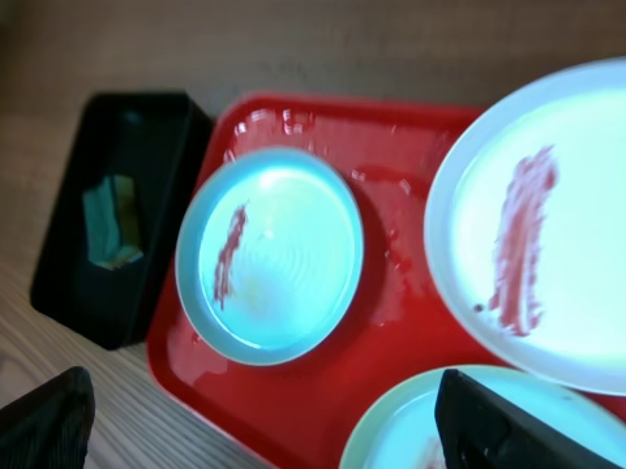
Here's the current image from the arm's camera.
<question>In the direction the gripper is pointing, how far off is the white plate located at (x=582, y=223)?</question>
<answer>The approach-axis offset between the TCP and the white plate located at (x=582, y=223) is 16.3 cm.</answer>
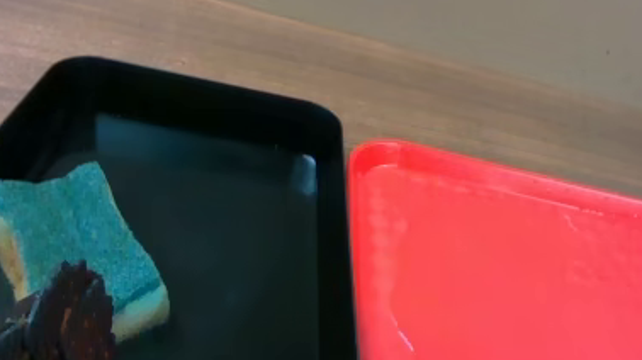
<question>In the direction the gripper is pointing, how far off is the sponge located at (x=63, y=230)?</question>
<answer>The approach-axis offset between the TCP and the sponge located at (x=63, y=230) is 13.1 cm.</answer>
